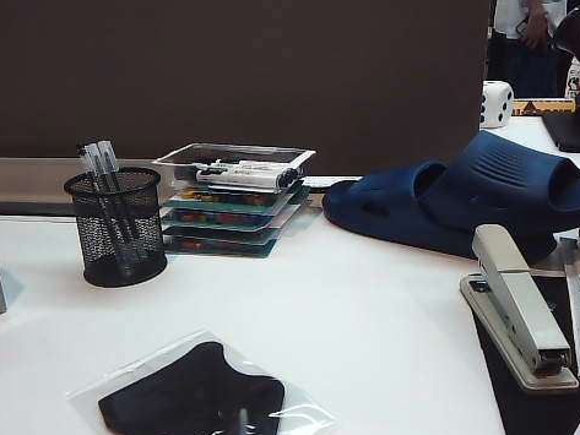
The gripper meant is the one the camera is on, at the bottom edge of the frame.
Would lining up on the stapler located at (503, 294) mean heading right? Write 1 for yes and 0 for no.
1
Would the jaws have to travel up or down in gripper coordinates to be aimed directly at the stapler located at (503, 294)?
down
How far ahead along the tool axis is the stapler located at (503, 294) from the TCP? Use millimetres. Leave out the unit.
274
